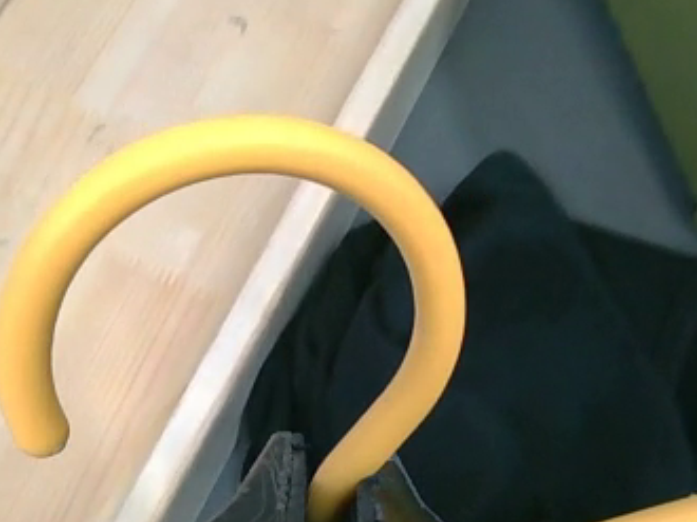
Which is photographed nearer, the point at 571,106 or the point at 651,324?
the point at 651,324

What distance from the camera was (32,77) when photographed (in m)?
0.428

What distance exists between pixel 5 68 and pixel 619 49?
12.36 inches

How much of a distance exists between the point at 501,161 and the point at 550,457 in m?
0.128

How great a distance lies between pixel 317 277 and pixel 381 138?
75 millimetres

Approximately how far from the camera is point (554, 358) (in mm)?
302

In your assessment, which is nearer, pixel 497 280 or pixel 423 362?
pixel 423 362

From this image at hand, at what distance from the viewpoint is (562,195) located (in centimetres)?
39.9

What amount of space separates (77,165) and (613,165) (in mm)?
259

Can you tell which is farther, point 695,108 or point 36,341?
point 695,108

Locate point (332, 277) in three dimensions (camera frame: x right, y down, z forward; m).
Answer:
(-0.007, 0.008, 0.338)

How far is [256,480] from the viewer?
0.378ft

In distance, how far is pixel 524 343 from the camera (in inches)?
11.79

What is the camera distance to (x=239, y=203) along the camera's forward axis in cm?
39.4

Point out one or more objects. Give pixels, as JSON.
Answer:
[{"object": "hanger", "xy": [254, 146]}]

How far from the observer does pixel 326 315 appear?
1.025 ft

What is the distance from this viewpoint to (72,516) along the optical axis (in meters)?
0.335

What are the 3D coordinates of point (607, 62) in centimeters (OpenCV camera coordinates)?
(13.0, -9.9, 42.9)
